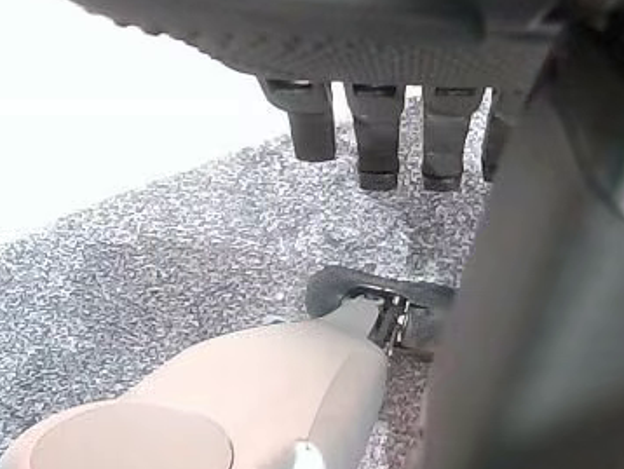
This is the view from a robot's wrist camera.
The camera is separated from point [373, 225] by 50.2 cm.
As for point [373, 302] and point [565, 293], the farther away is point [373, 302].
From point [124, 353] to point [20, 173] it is 19.3 cm.
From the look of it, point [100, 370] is 53.9 cm from the camera.
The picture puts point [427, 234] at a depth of 49.5 cm.
